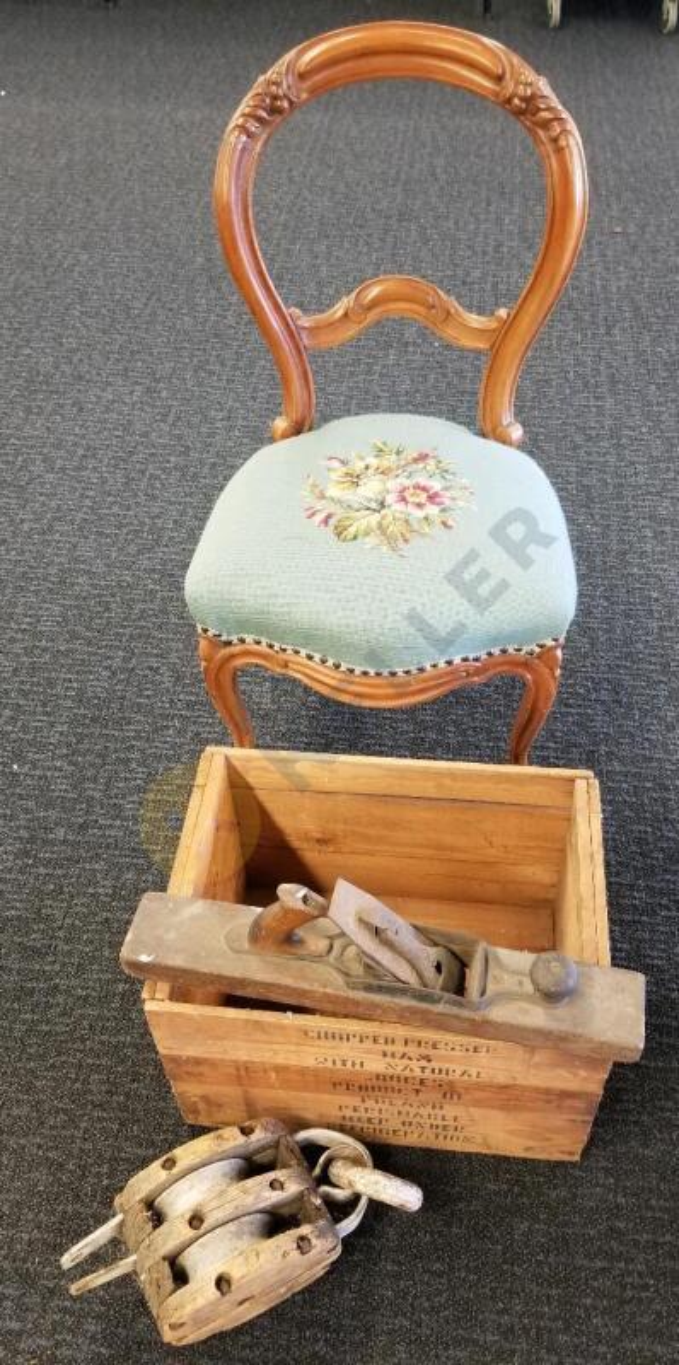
checking depth order, the wooden pulley block or the balloon back chair nearer the camera?
The wooden pulley block
From the viewpoint of this shot, is the point at <72, 869> under 3 m away?
Yes
Estimate the distance from the camera to the wood hand plane.
Around 1.55 m
Distance of the carved wooden chair frame from the lens?
Around 1.94 m
Need depth of the point at <96, 1065> from the camera.
Around 1.91 m
Camera-to-point at <120, 1092> range?
Around 1.89 m
How much distance separates the camera from the point at <12, 1065>?
Around 1.92 m
